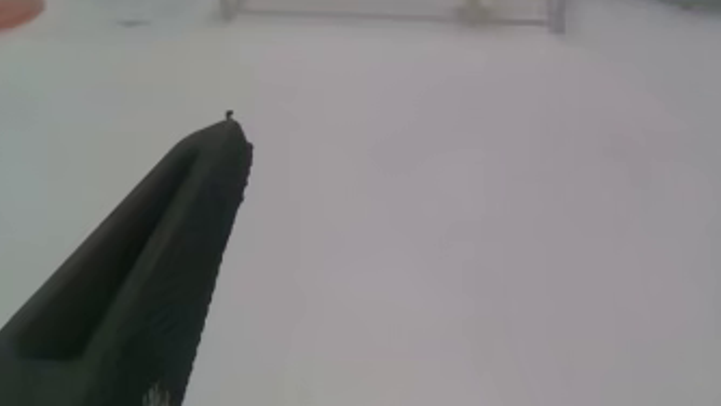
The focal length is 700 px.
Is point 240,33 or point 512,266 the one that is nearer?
point 512,266

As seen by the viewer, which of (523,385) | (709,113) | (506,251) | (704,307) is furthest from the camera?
(709,113)

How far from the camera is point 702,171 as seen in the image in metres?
0.349

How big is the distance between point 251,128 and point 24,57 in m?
0.175

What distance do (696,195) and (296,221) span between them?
199 millimetres

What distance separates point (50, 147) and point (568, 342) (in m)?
0.286

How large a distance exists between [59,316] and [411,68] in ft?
1.227

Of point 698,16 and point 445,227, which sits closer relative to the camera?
point 445,227

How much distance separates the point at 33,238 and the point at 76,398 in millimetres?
293

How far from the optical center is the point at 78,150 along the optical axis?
0.394 m

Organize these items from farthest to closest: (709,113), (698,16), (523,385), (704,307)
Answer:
(698,16), (709,113), (704,307), (523,385)

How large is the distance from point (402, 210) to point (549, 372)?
110 mm

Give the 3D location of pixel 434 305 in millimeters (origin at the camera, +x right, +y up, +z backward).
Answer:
(32, -43, -296)

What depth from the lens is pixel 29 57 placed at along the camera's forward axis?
47.1cm

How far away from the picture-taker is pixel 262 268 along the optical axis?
0.319 meters

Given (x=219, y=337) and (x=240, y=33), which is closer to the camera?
(x=219, y=337)

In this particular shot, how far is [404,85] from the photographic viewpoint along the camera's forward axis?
425 millimetres

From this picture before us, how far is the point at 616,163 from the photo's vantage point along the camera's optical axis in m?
0.358

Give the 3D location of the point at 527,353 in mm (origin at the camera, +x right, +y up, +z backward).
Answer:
(67, -60, -274)

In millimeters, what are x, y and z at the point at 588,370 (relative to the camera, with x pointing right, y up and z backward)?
(89, -65, -265)

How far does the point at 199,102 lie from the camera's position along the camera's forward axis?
0.421 m

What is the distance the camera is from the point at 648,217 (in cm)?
32.7

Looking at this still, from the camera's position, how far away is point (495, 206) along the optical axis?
1.113 feet
